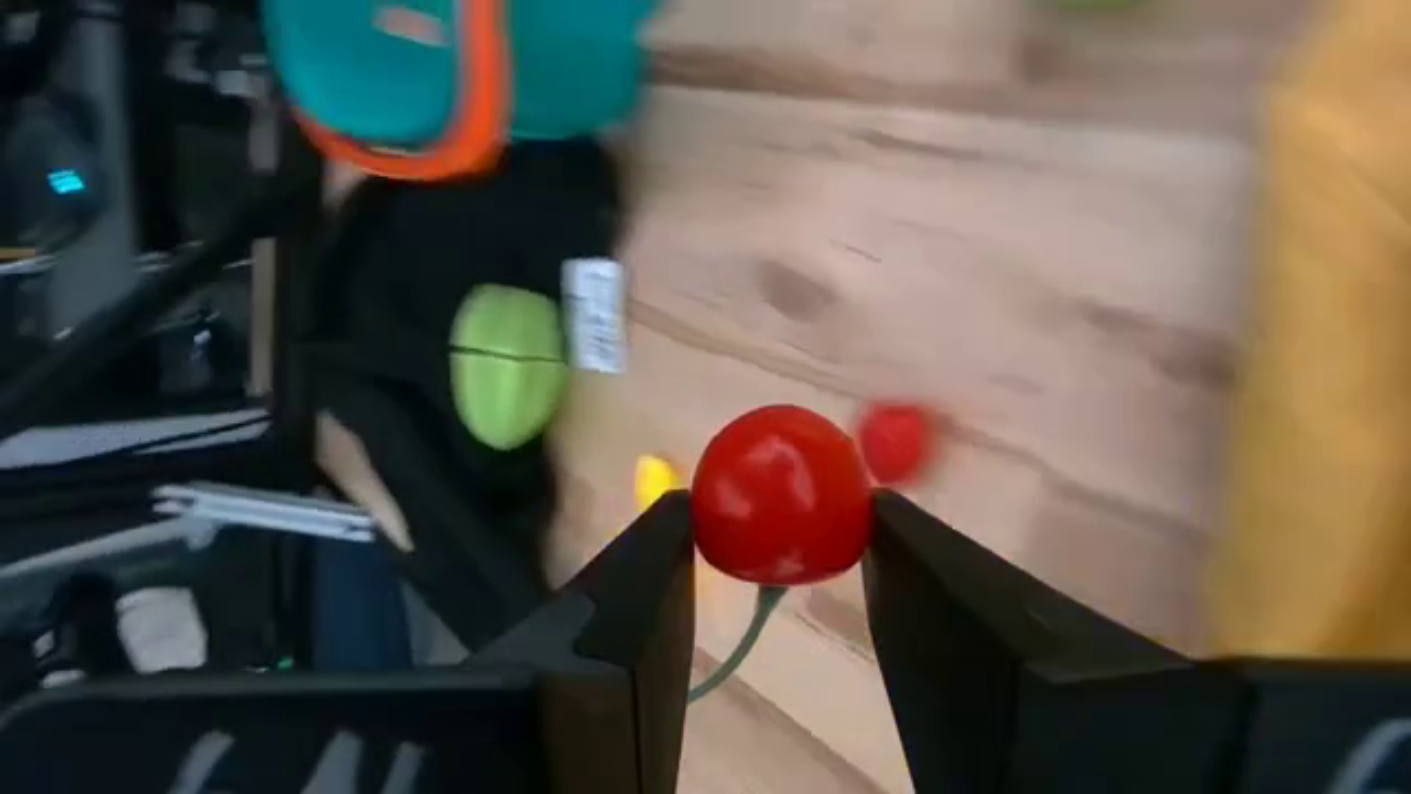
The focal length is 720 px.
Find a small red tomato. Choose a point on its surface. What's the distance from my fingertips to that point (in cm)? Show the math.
Where the fingertips would meet: pixel (789, 521), depth ≈ 10.9 cm
Small red tomato: pixel (781, 495), depth ≈ 9.2 cm
Forward = object depth - fingertip depth = 9.2 - 10.9 = -1.7 cm
Right of the fingertips ≈ -0.3 cm
Down from the fingertips ≈ -0.6 cm
Total distance = sqrt(forward^2 + right^2 + down^2) = sqrt((-1.7)^2 + (-0.3)^2 + (-0.6)^2) = 1.8 cm
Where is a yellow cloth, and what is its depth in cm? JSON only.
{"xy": [1310, 583], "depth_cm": 14.8}
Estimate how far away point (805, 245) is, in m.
0.250
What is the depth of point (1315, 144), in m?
0.144
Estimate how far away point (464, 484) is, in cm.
36.8
